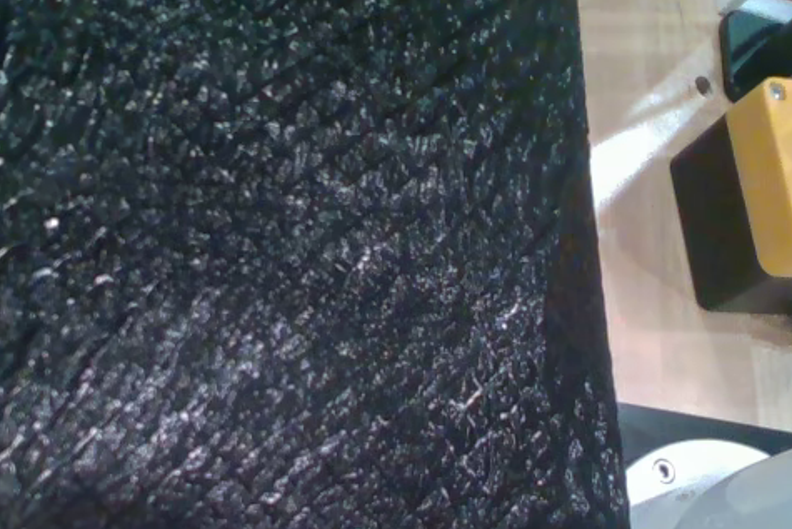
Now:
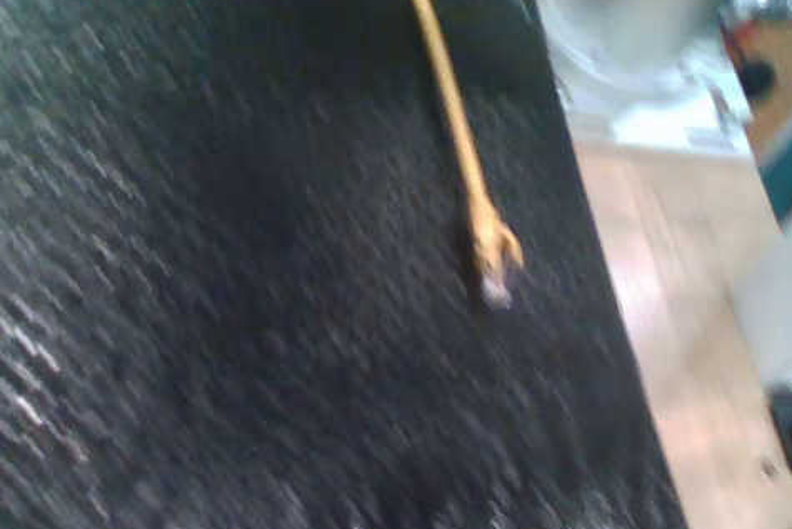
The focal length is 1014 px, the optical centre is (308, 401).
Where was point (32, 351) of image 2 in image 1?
out of view
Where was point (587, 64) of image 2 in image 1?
out of view
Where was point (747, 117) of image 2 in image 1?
out of view
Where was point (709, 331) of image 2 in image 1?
out of view
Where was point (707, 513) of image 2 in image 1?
[627, 113]
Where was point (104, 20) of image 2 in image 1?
out of view
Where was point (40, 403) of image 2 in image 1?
out of view
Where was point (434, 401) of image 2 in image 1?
out of view
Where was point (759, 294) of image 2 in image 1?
out of view
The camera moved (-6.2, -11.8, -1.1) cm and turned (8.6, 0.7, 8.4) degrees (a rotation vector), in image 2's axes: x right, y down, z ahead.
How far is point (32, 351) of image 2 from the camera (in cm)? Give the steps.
Same point in image 1: out of view, so can't triangulate
Depth by eye ≈ 30.9 cm
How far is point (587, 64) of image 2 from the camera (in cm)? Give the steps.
Same point in image 1: out of view, so can't triangulate
Depth by eye ≈ 56.2 cm
